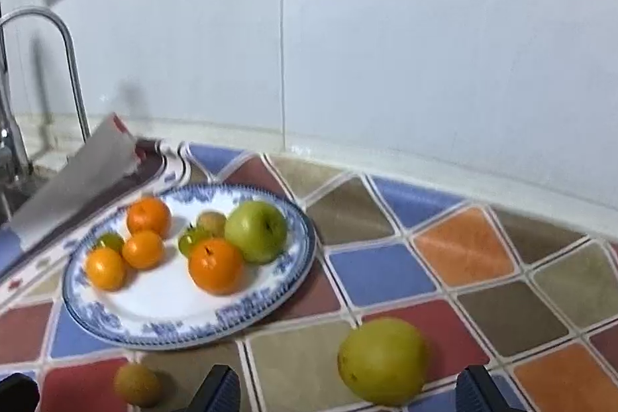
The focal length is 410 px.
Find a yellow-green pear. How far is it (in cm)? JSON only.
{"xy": [383, 361], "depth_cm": 20.3}
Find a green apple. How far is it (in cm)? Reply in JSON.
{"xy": [256, 230], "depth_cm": 29.9}
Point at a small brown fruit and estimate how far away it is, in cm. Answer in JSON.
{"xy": [137, 385], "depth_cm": 20.3}
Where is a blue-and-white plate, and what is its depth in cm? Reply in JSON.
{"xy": [276, 299], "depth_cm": 27.4}
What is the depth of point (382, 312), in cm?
28.7
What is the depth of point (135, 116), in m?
0.47
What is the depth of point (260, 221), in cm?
30.1
